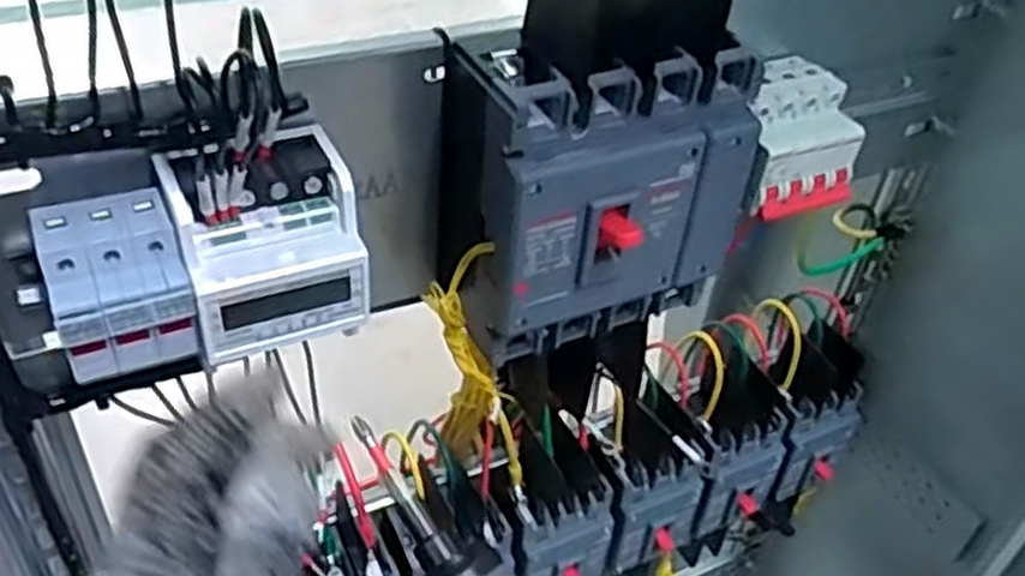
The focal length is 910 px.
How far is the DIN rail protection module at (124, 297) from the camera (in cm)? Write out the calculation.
Edge pixels: (96, 196), (140, 370)
True size ≈ 7.6 cm
Apparent size = √((140 − 96)² + (370 − 196)²) = 179 px
Depth = focal length × true size / apparent size = 910 × 7.6 / 179 = 38.6 cm
